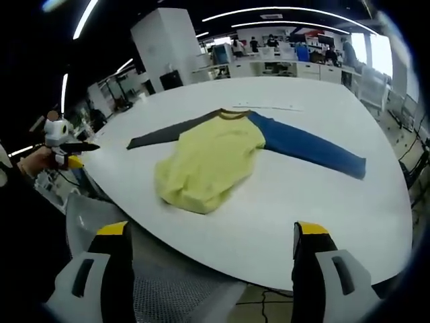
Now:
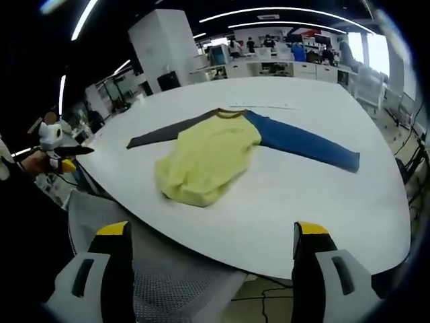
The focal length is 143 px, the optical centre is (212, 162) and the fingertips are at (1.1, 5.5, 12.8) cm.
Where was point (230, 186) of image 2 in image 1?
[232, 192]
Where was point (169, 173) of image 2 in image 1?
[169, 178]
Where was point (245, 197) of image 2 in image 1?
[248, 204]
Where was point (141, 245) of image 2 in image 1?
[141, 253]
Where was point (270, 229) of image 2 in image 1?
[272, 237]
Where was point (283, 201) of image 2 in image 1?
[287, 208]
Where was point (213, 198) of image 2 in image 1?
[215, 205]
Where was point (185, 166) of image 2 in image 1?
[187, 169]
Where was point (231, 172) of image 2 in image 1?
[233, 178]
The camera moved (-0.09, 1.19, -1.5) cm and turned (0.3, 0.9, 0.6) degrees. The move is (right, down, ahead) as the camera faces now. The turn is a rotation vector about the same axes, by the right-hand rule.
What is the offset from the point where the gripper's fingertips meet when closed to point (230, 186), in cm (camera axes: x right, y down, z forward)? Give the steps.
Same point in image 1: (232, 192)
Lens distortion: small
With the camera's turn undone = (232, 192) rotated by (-0.3, -0.9, -0.6) degrees = (230, 193)
Disparity in y = 193 - 186 = 7 px, too small to triangulate
Depth by eye ~ 31.3 cm
Right of the camera ~ 4.1 cm
Down from the camera ~ 5.4 cm
Offset = (right, down, depth) - fingertips = (4.1, 5.4, 31.3) - (1.1, 5.5, 12.8) = (3.0, -0.1, 18.5) cm
Between the fingers? no
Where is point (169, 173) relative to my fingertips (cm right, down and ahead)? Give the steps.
Same point in image 1: (169, 178)
Lens distortion: small
With the camera's turn undone = (169, 178) rotated by (-0.3, -0.9, -0.6) degrees = (167, 179)
Disparity in y = 179 - 173 = 6 px, too small to triangulate
Depth by eye ~ 33.6 cm
Right of the camera ~ -10.4 cm
Down from the camera ~ 2.8 cm
Offset = (right, down, depth) - fingertips = (-10.4, 2.8, 33.6) - (1.1, 5.5, 12.8) = (-11.5, -2.7, 20.8) cm
Between the fingers? no
